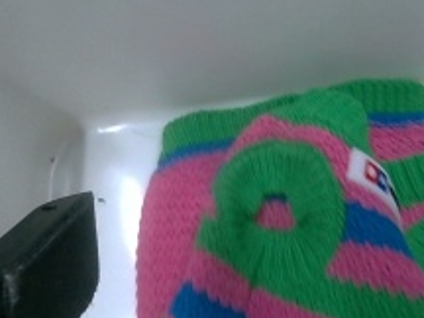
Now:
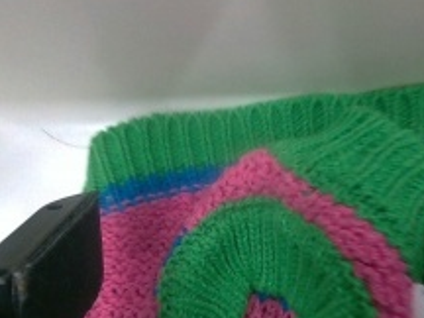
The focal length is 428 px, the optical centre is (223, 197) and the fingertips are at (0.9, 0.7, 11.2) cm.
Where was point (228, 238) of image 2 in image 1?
[249, 160]
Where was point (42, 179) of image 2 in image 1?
[131, 157]
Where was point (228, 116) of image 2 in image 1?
[241, 111]
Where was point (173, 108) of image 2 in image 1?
[209, 108]
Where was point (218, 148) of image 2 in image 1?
[237, 128]
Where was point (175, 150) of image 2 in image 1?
[213, 129]
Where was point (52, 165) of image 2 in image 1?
[137, 149]
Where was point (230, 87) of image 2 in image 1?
[242, 92]
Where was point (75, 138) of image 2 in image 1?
[150, 131]
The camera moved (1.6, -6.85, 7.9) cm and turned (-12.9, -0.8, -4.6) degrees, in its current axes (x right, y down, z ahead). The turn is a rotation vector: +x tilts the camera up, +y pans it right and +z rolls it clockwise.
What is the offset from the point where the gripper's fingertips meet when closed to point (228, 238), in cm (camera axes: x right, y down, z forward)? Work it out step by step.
In image 1: (249, 160)
Lens distortion: small
Without the rotation = (249, 160) rotated by (12.9, 0.8, 4.6) degrees = (263, 62)
Parallax in y = 62 − 238 = -176 px
Pixels from centre = 62 − 197 = -135 px
Depth = (focal length × move down − pixels from centre × move ahead) / parallax = (428 × (-6.85) − (-135) × 7.9) / (-176) = (-2931.8 − (-1066.5)) / (-176) = -1865.3 / (-176) = 10.6 cm
Right of the camera = (x − centre x) × depth / focal length = (228 − 223) × 10.6 / 428 = 0.1 cm
Down from the camera = (y − centre y) × depth / focal length = (238 − 197) × 10.6 / 428 = 1.0 cm
From the fingertips = (right, down, depth) − fingertips = (0.1, 1.0, 10.6) − (0.9, 0.7, 11.2) = (-0.8, 0.3, -0.6) cm
Is that point where the fingertips would close? yes
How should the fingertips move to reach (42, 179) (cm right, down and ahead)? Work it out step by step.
In image 1: (131, 157)
Lens distortion: small
Without the rotation = (131, 157) rotated by (12.9, 0.8, 4.6) degrees = (140, 49)
Parallax in y = 49 − 179 = -130 px
Pixels from centre = 49 − 197 = -148 px
Depth = (focal length × move down − pixels from centre × move ahead) / parallax = (428 × (-6.85) − (-148) × 7.9) / (-130) = (-2931.8 − (-1169.2)) / (-130) = -1762.6 / (-130) = 13.6 cm
Right of the camera = (x − centre x) × depth / focal length = (42 − 223) × 13.6 / 428 = -5.8 cm
Down from the camera = (y − centre y) × depth / focal length = (179 − 197) × 13.6 / 428 = -0.6 cm
From the fingertips = (right, down, depth) − fingertips = (-5.8, -0.6, 13.6) − (0.9, 0.7, 11.2) = (-6.7, -1.3, 2.4) cm
Is that point where the fingertips would close? no
